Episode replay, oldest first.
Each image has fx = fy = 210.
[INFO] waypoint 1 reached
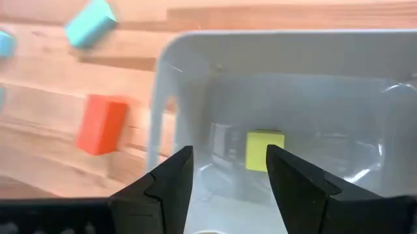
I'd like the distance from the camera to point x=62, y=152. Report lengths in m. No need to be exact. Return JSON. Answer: {"result_m": 0.28}
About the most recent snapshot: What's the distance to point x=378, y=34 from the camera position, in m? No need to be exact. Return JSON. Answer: {"result_m": 0.11}
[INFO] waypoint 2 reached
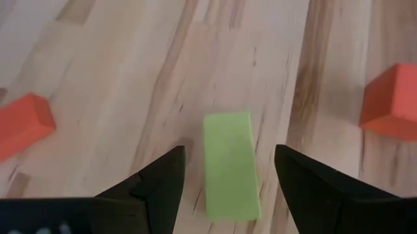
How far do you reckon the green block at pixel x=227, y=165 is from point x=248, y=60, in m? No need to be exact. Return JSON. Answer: {"result_m": 0.08}
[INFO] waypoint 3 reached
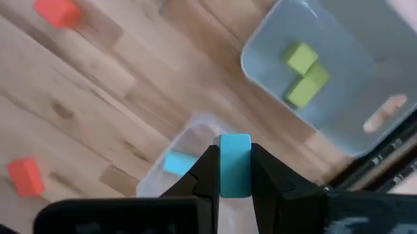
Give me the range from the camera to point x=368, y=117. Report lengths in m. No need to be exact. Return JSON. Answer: {"result_m": 0.28}
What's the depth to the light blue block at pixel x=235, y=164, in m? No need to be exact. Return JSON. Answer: {"result_m": 0.09}
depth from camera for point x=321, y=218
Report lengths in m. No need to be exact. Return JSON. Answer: {"result_m": 0.04}
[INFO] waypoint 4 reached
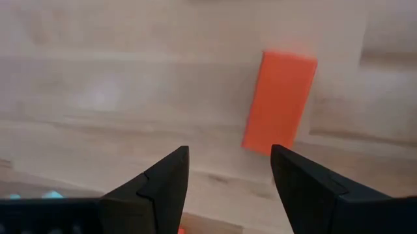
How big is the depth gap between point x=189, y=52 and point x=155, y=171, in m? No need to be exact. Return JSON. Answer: {"result_m": 0.09}
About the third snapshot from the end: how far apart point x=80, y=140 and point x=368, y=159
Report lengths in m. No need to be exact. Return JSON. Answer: {"result_m": 0.19}
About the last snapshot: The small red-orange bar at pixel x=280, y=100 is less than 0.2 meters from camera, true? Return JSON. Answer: {"result": true}
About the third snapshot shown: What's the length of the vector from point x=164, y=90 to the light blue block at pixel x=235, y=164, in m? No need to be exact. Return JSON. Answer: {"result_m": 0.23}
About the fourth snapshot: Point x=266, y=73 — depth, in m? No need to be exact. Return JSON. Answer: {"result_m": 0.13}
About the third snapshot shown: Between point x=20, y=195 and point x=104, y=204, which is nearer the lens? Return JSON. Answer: {"result": "point x=104, y=204"}
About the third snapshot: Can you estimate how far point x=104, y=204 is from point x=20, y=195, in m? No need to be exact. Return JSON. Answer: {"result_m": 0.45}
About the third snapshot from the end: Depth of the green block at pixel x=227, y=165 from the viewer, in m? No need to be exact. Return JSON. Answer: {"result_m": 0.12}
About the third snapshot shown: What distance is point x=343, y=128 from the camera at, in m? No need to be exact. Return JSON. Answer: {"result_m": 0.31}
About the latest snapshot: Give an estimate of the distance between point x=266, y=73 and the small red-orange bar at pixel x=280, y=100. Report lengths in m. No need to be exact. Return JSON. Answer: {"result_m": 0.02}
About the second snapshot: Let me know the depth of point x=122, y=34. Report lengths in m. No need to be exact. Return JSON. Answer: {"result_m": 0.18}
